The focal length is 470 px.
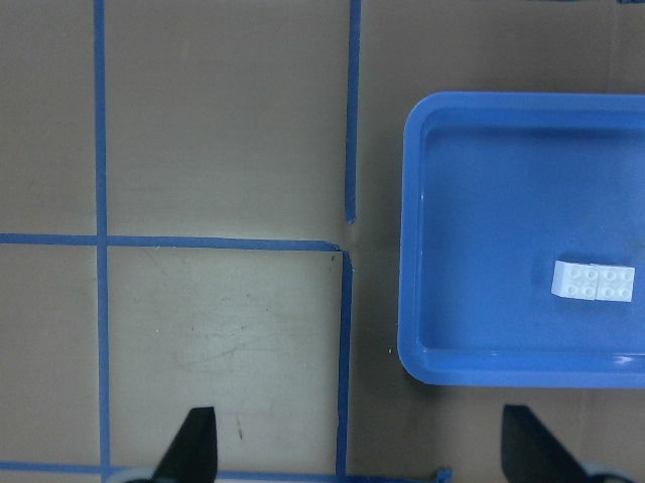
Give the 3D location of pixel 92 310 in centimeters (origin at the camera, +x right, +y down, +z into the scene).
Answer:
(-23.6, 6.9, 46.5)

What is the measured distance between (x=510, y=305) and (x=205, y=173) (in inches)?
12.54

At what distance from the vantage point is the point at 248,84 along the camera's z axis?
0.435 metres

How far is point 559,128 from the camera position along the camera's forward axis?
43.0 centimetres

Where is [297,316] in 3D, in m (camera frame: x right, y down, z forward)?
(-0.032, 0.075, 0.462)

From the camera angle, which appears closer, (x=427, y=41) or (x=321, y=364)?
(x=427, y=41)

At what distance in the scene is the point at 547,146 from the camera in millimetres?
433

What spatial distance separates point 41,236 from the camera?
45.8 cm

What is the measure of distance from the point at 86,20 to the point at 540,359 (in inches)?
20.91

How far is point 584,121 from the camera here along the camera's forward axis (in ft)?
1.404

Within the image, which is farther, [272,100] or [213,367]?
[213,367]

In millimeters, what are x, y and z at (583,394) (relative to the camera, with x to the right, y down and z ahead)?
(250, 154, 466)

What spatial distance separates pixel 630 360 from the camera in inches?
17.74

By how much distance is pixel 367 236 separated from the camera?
17.78 inches

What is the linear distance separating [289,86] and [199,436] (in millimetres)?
369

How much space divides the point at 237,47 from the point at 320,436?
0.384 m

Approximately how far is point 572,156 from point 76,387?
20.95 inches

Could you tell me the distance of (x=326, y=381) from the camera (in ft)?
1.539

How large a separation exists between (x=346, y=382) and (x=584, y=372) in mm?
220

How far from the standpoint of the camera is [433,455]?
1.560ft

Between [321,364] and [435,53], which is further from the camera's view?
[321,364]
